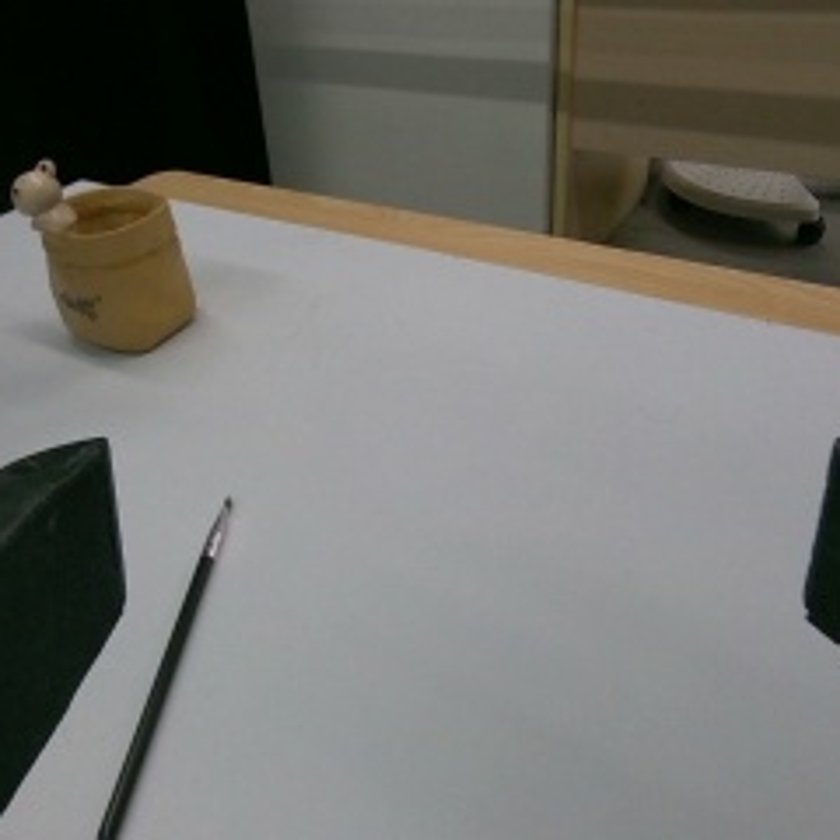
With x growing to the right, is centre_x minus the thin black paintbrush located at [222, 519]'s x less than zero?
No
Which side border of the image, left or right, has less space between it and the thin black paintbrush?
Left
